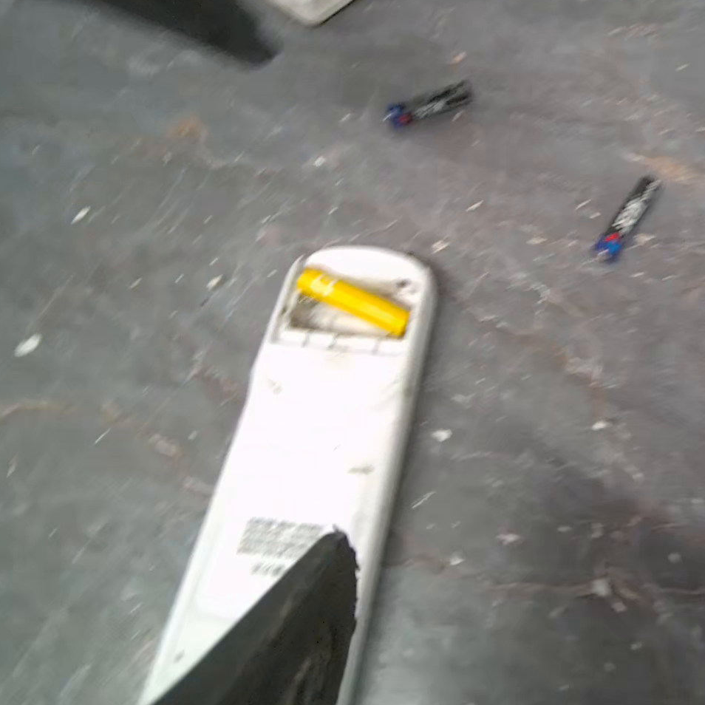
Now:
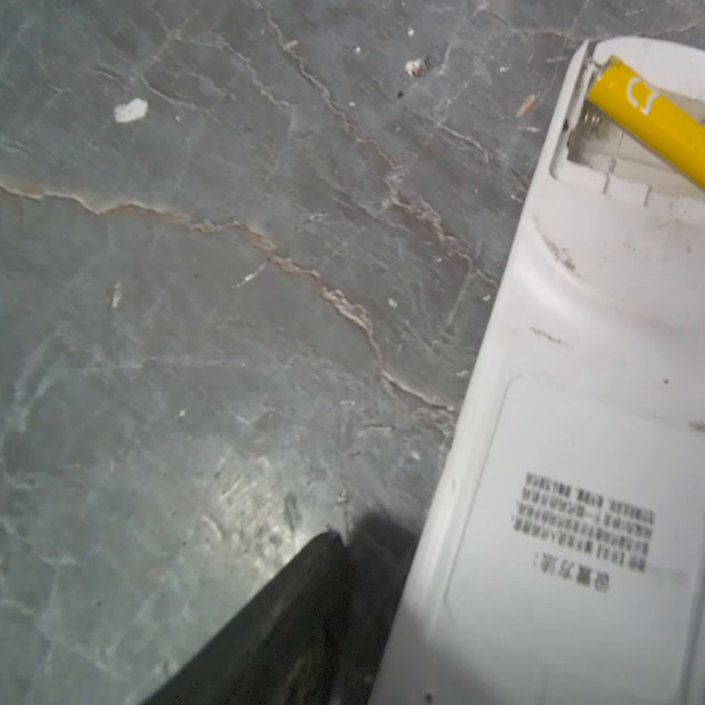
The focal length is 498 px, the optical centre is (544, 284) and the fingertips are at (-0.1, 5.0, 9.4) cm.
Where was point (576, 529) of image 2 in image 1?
[275, 545]
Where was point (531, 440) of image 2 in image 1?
[251, 499]
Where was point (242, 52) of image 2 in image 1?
[103, 294]
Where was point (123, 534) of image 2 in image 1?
[6, 621]
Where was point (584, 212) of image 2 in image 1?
[289, 359]
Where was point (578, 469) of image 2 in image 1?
[279, 510]
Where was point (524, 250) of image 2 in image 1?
[253, 388]
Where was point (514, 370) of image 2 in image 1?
[244, 460]
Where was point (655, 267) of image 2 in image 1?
[330, 382]
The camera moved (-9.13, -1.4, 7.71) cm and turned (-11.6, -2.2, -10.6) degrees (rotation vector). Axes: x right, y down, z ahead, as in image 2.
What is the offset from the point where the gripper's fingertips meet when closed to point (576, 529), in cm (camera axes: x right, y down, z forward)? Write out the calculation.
Same point in image 1: (275, 545)
Lens distortion: small
Without the rotation = (275, 545) rotated by (11.6, 2.2, 10.6) degrees = (286, 378)
Disparity in x = 286 − 576 = -290 px
Pixels from centre = 286 − 544 = -258 px
Depth = (focal length × move right − pixels from centre × move ahead) / disparity = (498 × (-9.13) − (-258) × 7.71) / (-290) = (-4546.74 − (-1989.18)) / (-290) = -2557.56 / (-290) = 8.8 cm
Right of the camera ≈ 0.6 cm
Down from the camera ≈ 4.1 cm
From the fingertips = (right, down, depth) − fingertips = (0.6, 4.1, 8.8) − (-0.1, 5.0, 9.4) = (0.7, -0.9, -0.6) cm
Between the fingers? maybe
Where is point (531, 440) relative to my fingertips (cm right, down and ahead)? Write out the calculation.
Same point in image 1: (251, 499)
Lens distortion: small
Without the rotation = (251, 499) rotated by (11.6, 2.2, 10.6) degrees = (267, 335)
Disparity in x = 267 − 531 = -264 px
Pixels from centre = 267 − 544 = -277 px
Depth = (focal length × move right − pixels from centre × move ahead) / disparity = (498 × (-9.13) − (-277) × 7.71) / (-264) = (-4546.74 − (-2135.67)) / (-264) = -2411.07 / (-264) = 9.1 cm
Right of the camera ≈ -0.2 cm
Down from the camera ≈ 2.7 cm
From the fingertips = (right, down, depth) − fingertips = (-0.2, 2.7, 9.1) − (-0.1, 5.0, 9.4) = (-0.1, -2.3, -0.3) cm
Between the fingers? no
